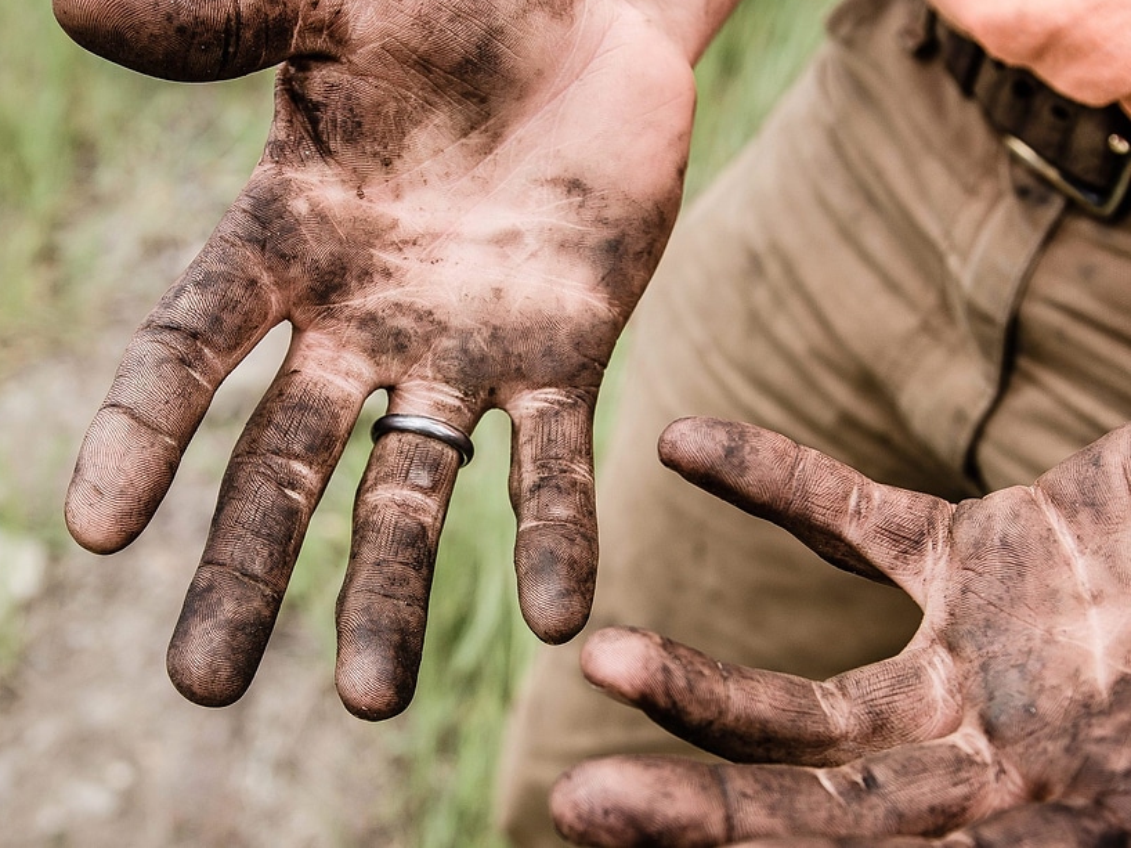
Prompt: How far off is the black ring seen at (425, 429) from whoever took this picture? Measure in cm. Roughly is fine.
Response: 36 centimeters

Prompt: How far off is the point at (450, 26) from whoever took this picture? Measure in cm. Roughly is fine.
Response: 37 centimeters

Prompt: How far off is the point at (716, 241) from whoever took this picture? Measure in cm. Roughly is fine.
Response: 48 centimeters

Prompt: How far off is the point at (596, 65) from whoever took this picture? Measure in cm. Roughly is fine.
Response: 40 centimeters

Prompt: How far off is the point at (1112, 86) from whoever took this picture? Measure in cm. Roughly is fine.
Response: 35 centimeters

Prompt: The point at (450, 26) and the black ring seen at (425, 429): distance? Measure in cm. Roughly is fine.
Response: 10 centimeters

